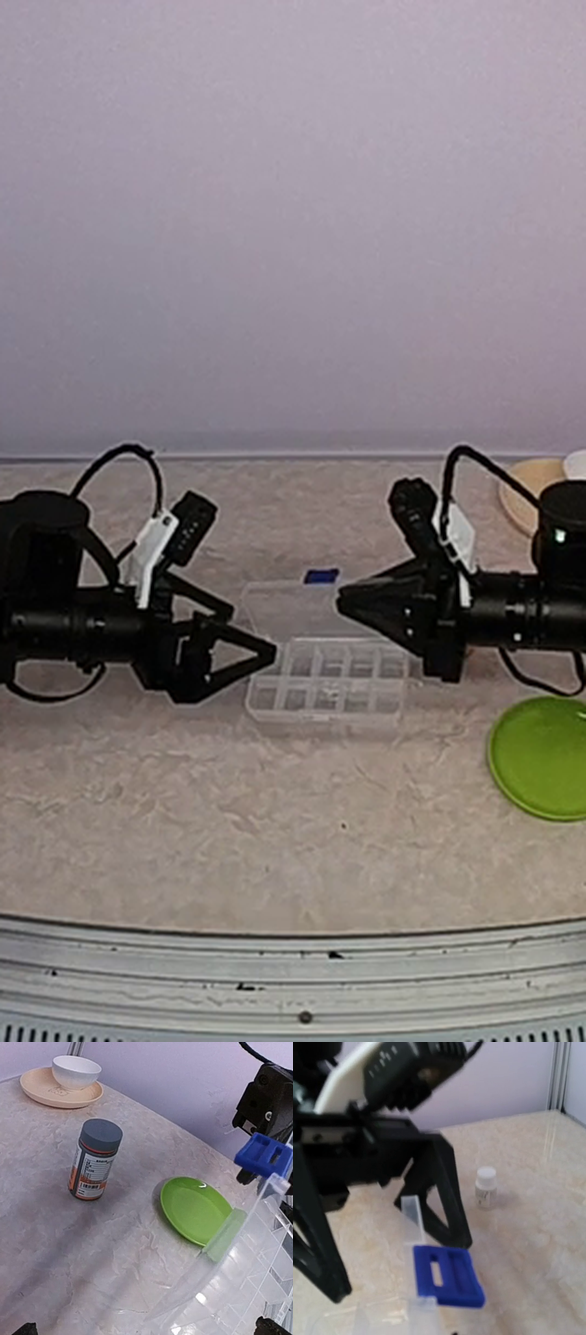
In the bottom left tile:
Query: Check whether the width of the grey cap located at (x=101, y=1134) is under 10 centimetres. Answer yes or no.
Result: yes
